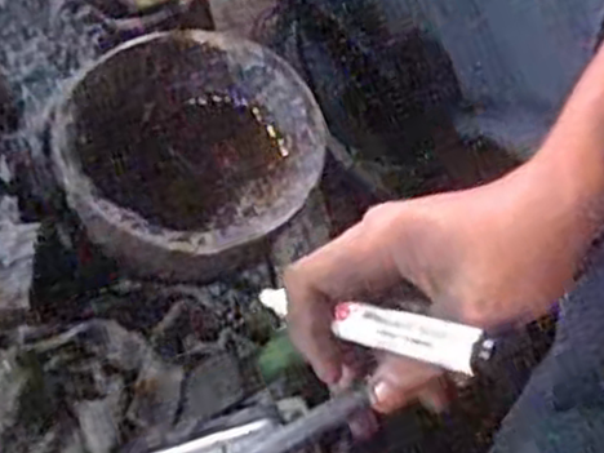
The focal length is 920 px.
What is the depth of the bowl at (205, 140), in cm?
46.1
